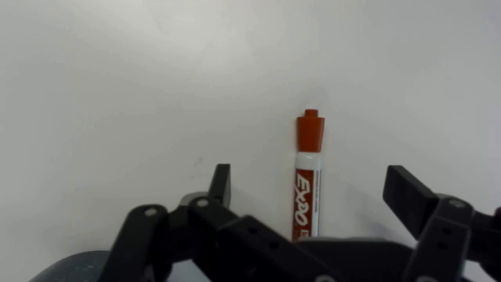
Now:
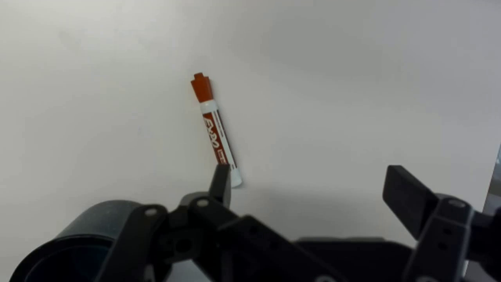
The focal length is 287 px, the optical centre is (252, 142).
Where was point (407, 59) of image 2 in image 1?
out of view
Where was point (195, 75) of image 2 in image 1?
[307, 111]
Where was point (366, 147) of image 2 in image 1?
out of view
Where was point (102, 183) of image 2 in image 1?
[115, 220]
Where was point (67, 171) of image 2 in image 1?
[73, 184]
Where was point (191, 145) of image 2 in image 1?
[263, 207]
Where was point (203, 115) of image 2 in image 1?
[298, 169]
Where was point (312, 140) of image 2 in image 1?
hidden
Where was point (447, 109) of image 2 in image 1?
out of view
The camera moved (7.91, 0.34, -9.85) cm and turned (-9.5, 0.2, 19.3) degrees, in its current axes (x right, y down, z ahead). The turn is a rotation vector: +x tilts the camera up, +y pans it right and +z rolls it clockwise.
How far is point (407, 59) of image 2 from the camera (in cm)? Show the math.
Same point in image 1: out of view, so can't triangulate
Estimated depth ≈ 32.7 cm
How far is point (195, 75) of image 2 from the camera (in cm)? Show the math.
Same point in image 1: (307, 111)
Lens distortion: small
Corrected for the turn = (307, 111) rotated by (9.5, -0.2, -19.3) degrees = (286, 45)
Parallax in x = 286 − 195 = 91 px
Pixels from centre = 286 − 252 = 34 px
Depth = (focal length × move right − pixels from centre × move ahead) / parallax = (287 × 7.91 − 34 × (-9.85)) / 91 = (2270.17 − (-334.9)) / 91 = 2605.07 / 91 = 28.6 cm
